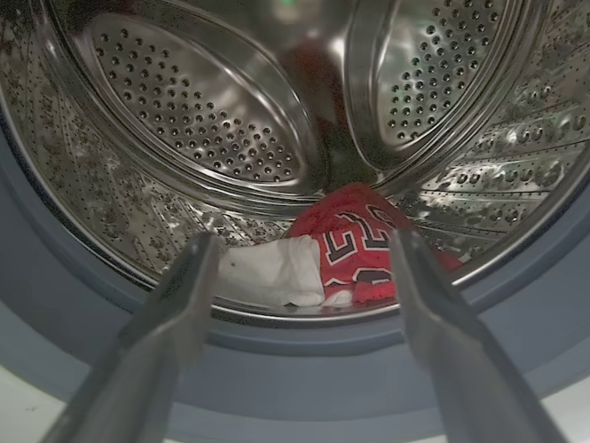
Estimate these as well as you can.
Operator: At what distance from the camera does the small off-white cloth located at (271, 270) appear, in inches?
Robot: 14.9 in
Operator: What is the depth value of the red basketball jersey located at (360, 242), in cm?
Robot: 38.4 cm
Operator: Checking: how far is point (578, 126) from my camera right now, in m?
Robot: 0.399 m
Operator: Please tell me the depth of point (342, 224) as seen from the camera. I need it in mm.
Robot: 399 mm
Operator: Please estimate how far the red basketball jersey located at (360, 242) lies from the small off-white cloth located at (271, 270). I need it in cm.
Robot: 8.1 cm
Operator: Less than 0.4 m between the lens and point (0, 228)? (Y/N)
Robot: Y
